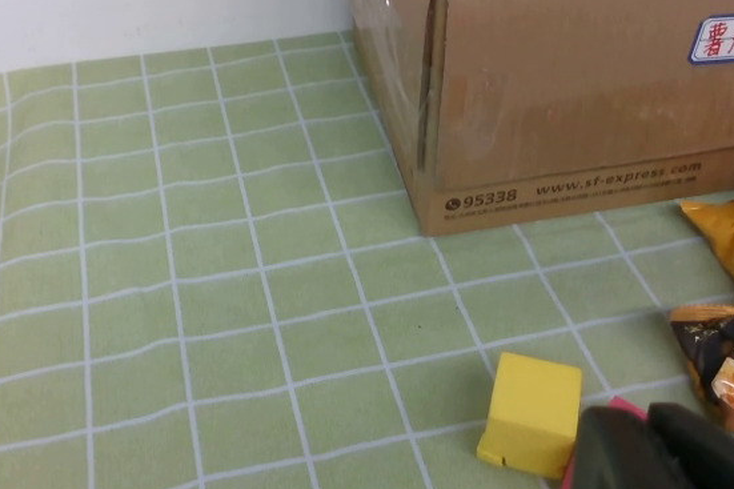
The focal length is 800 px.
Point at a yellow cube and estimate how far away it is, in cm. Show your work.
Position in the image: (532, 413)
Endpoints: (519, 470), (546, 361)
Size in the image = sqrt((546 - 519)^2 + (470 - 361)^2) = 112 px
True size ≈ 5.1 cm
Depth = focal length * true size / size in the image = 800 * 5.1 / 112 = 36.4 cm
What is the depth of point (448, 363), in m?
0.417
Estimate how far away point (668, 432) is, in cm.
10.0
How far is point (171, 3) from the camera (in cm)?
60.1
